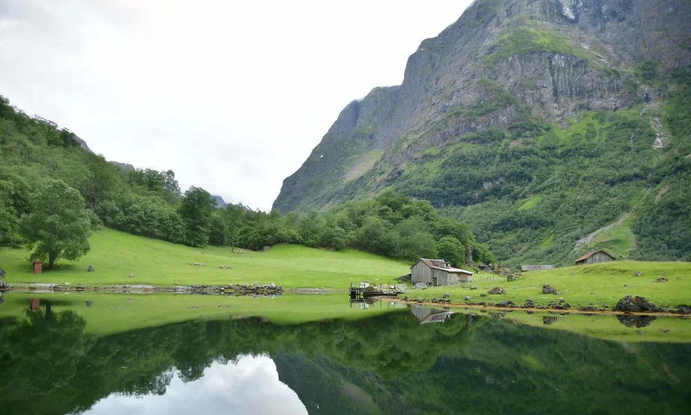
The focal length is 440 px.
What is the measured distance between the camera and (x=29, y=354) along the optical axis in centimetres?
1808

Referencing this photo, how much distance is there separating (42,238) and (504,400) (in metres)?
58.9

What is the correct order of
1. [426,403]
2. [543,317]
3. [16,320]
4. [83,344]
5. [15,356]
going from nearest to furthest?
1. [426,403]
2. [15,356]
3. [83,344]
4. [16,320]
5. [543,317]

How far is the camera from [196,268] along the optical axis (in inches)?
2795

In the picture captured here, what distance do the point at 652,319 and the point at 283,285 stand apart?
46777 mm

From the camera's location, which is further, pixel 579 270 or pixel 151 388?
pixel 579 270

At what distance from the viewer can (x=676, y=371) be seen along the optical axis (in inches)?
691

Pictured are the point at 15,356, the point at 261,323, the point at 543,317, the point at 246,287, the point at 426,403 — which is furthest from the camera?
the point at 246,287

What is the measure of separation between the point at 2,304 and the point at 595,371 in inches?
1611

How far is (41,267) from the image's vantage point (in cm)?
5566

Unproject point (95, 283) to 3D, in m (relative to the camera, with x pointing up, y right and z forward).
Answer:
(-9.31, -30.52, 53.47)

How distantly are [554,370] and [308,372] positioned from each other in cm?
1058

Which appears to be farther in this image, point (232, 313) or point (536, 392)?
point (232, 313)

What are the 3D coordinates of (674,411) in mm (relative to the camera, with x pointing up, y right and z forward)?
(-6032, 9707, 12953)

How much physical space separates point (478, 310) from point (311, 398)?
1328 inches

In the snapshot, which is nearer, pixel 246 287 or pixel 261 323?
pixel 261 323

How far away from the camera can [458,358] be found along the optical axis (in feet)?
70.1

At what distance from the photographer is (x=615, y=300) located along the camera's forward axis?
4309cm

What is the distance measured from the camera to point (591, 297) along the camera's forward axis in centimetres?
4588

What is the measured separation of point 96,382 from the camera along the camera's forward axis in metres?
15.5

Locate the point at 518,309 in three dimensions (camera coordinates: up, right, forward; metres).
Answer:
(-10.65, 18.03, 45.69)

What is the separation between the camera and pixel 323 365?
68.3 ft

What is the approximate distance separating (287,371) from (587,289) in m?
43.9
